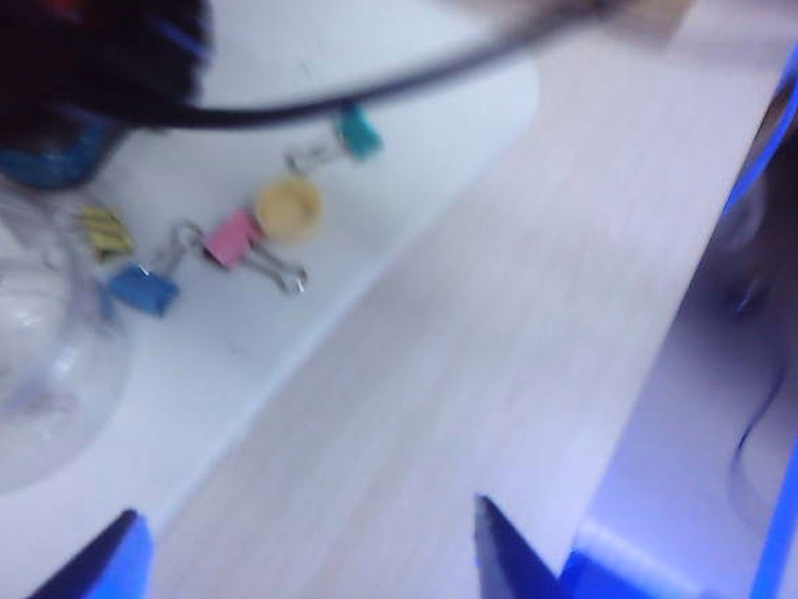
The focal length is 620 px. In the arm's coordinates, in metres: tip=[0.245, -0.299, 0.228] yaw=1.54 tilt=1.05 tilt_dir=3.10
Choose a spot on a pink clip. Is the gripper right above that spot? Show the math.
Pink clip: pixel (231, 241)
Where the gripper would land: below the image
Error right in the image ≈ -0.055 m
Error up in the image ≈ 0.145 m
Image right, in the arm's axes = (cos(yaw), sin(yaw)) = (cos(1.54), sin(1.54)) = (0.031, 1.000)
Image up, in the arm's axes = (-sin(yaw), cos(yaw)) = (-1.000, 0.031)
Move = error right × image right + error up × image up = -0.055 × (0.031, 1.000) + 0.145 × (-1.000, 0.031) = (-0.147, -0.051) m
New position = tip + move = (0.245, -0.299) + (-0.147, -0.051) = (0.098, -0.350) m
Distance to move = √((-0.147)² + (-0.051)²) = 0.156 m
Lined up (within 0.02 m)? 0.156 ≥ 0.02, so no
